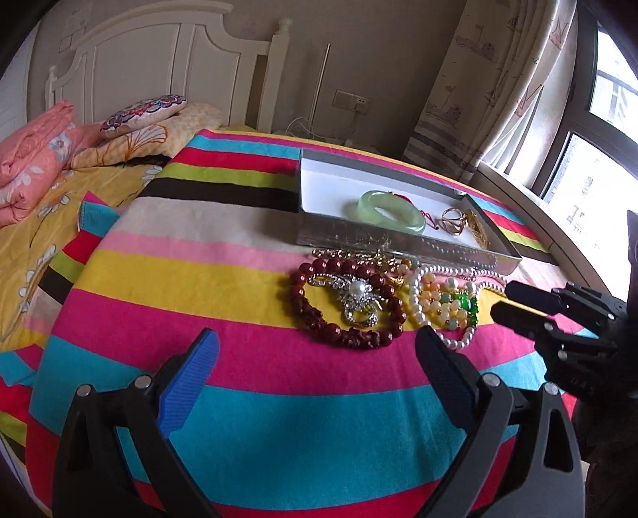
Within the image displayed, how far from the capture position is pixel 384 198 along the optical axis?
10.99 inches

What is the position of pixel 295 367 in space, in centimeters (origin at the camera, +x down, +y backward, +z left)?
(6.0, -13.1, 1.3)

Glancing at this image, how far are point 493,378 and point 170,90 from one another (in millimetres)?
1335

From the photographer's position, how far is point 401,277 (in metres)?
0.190

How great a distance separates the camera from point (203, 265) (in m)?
0.167

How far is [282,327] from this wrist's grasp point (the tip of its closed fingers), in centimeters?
2.8

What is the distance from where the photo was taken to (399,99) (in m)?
0.972

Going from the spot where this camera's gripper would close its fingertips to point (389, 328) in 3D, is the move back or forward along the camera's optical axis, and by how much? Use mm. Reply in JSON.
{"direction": "forward", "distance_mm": 27}

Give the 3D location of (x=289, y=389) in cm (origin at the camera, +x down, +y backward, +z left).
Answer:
(6.9, -12.0, 1.6)

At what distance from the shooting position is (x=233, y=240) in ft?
0.638

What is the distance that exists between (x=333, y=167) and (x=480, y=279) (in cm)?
24.0

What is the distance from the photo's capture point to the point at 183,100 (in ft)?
2.356

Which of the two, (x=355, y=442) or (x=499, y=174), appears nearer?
(x=355, y=442)

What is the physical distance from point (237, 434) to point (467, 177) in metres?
0.890

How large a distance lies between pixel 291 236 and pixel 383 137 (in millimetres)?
1141

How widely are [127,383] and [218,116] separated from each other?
3.616 ft

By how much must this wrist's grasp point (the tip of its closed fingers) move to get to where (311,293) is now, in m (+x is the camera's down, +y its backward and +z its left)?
(-0.012, -0.042, 0.005)

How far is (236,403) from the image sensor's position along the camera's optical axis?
0.107 meters

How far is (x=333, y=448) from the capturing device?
0.327 ft

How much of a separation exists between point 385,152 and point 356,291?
1205mm

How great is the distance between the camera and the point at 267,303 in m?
0.158

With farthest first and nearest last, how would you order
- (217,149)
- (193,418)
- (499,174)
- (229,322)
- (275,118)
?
(275,118) > (499,174) > (217,149) > (229,322) > (193,418)

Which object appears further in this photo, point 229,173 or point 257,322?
point 229,173

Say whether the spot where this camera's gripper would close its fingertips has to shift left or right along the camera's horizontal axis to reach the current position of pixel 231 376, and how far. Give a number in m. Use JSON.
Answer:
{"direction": "left", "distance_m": 0.047}

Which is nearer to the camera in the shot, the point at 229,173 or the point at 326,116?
the point at 229,173

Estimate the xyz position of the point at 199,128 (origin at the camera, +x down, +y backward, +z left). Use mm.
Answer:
(-488, -724, 433)

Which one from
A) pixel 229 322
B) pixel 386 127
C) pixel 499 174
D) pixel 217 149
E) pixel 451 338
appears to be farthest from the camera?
pixel 386 127
